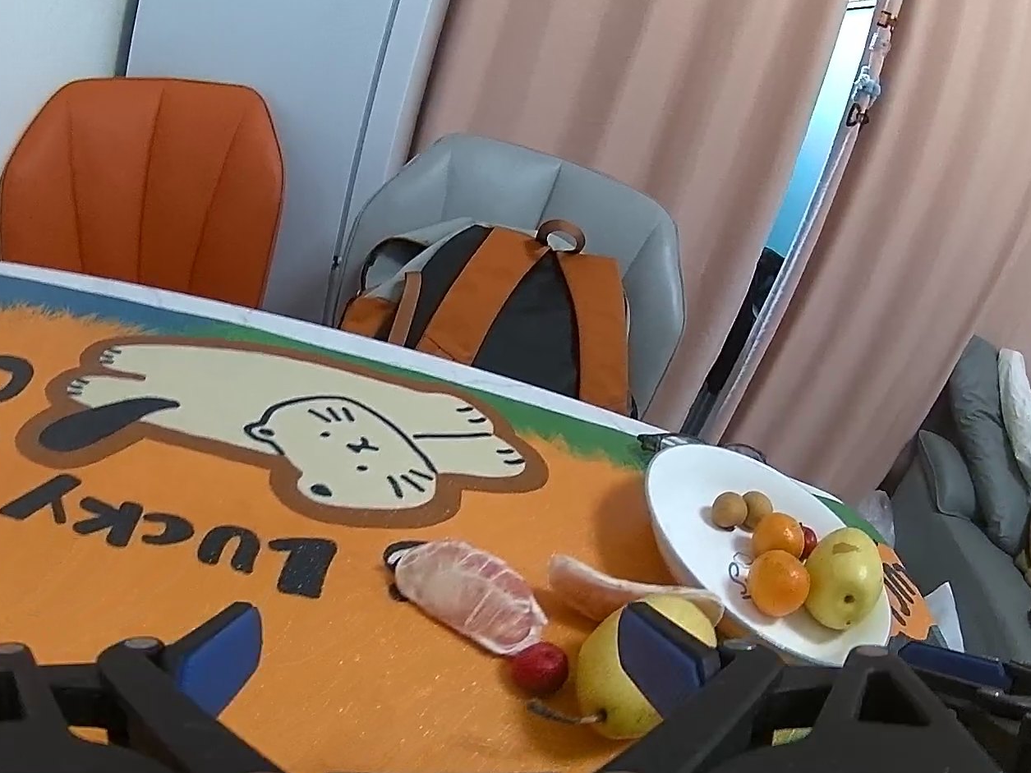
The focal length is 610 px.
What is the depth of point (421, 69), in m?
1.072
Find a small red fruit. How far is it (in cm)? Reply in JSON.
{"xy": [540, 667], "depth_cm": 26.3}
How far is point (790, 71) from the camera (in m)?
1.110
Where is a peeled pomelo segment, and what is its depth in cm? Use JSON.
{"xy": [473, 595], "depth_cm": 28.9}
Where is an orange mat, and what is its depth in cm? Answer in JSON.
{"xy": [38, 575], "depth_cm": 24.0}
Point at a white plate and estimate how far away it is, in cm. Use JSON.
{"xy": [683, 501], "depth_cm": 40.3}
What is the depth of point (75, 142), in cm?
74.1
